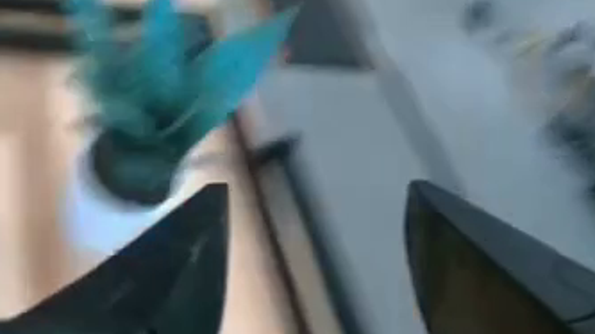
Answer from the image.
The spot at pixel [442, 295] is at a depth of 0.091 metres.
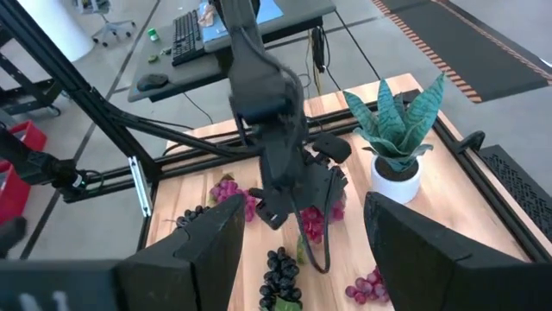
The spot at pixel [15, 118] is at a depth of 3.100 metres.
